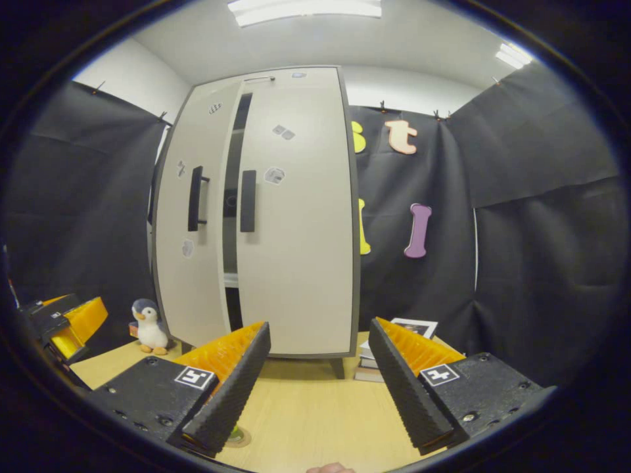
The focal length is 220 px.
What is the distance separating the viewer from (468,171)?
874mm

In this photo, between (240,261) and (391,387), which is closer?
(391,387)

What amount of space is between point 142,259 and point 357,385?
3.262 feet

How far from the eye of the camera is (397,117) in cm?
97.5

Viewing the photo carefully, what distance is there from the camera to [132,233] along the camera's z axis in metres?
0.647

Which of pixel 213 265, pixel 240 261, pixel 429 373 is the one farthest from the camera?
pixel 240 261

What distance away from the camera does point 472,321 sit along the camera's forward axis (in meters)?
0.851

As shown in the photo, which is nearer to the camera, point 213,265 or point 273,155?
point 213,265

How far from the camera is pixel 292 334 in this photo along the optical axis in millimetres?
433

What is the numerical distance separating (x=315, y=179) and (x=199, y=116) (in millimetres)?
351

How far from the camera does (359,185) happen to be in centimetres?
92.6

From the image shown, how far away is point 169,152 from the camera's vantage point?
1.367 ft

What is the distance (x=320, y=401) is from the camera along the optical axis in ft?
1.206

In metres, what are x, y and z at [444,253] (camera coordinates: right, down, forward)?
(0.644, 0.091, 0.913)

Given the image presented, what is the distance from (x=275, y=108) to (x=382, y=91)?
1050mm

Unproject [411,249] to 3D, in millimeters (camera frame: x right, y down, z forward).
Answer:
(458, 71, 925)

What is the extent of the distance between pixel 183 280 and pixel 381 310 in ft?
2.925
